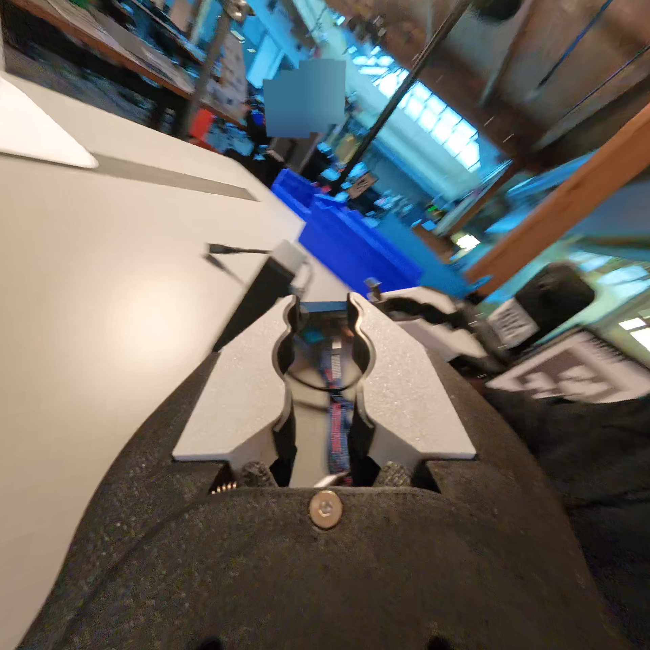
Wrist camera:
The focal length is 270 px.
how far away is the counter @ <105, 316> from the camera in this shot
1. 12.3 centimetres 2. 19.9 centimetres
2.
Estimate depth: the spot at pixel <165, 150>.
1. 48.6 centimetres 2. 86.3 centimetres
1.
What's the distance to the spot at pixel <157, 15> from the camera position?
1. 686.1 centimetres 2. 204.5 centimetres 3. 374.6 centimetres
3.
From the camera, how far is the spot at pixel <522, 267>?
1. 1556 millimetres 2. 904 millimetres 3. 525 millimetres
1.
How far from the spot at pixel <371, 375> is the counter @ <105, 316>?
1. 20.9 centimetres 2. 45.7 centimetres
1.
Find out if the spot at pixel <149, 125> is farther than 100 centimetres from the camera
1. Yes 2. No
1.
